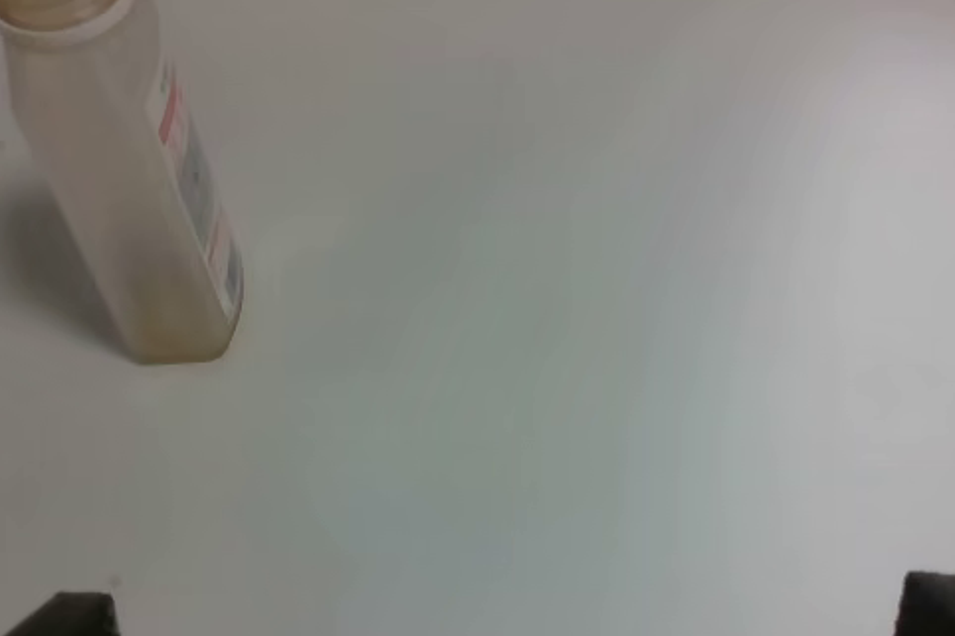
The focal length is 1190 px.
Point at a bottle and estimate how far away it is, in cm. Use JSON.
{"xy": [94, 86], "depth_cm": 32.0}
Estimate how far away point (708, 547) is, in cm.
35.9
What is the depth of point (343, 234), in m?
0.447
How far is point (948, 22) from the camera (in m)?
0.503
